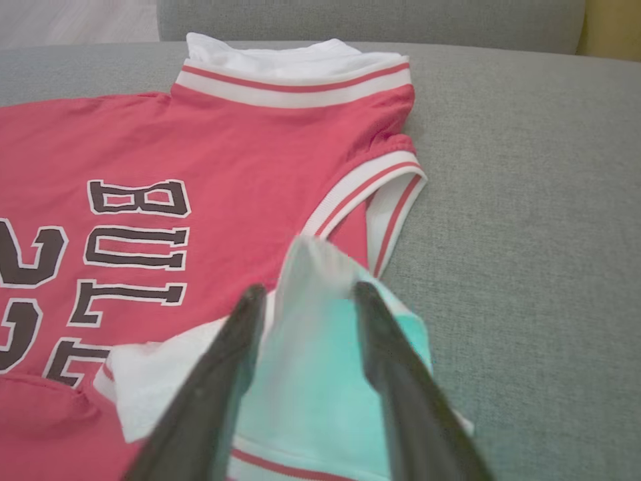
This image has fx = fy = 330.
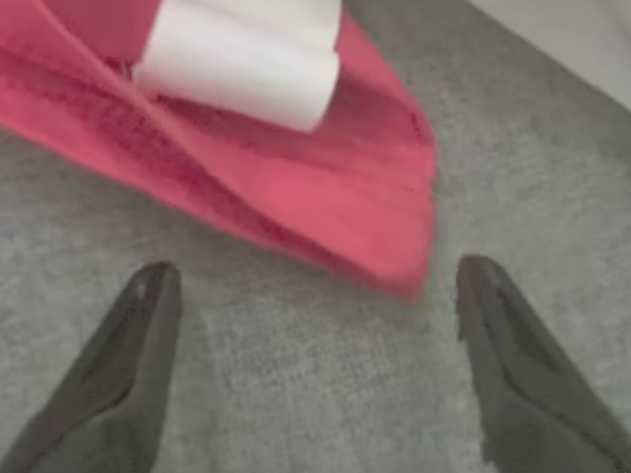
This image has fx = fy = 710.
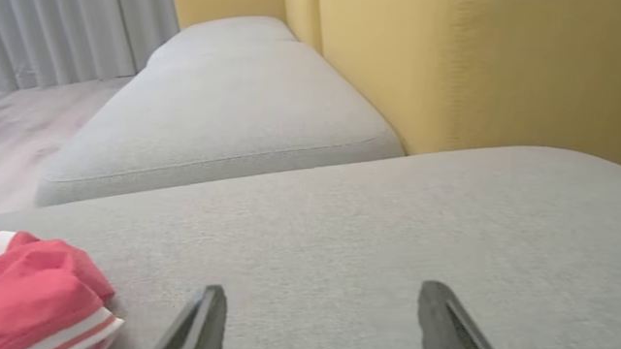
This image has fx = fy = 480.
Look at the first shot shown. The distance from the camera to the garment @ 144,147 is 223 mm.
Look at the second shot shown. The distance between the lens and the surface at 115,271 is 106 mm.
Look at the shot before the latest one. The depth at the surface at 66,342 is 103 mm.
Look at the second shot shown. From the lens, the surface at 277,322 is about 112 mm away.
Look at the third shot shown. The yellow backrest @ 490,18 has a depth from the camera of 610 mm.
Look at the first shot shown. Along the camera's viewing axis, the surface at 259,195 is 197 mm out.
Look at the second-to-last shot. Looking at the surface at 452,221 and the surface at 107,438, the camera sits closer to the surface at 107,438.
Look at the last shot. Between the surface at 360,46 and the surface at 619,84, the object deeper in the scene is the surface at 360,46.
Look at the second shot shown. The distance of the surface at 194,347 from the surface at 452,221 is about 48 mm.
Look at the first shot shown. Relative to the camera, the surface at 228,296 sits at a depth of 161 mm.
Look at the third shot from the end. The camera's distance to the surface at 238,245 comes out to 178 mm.
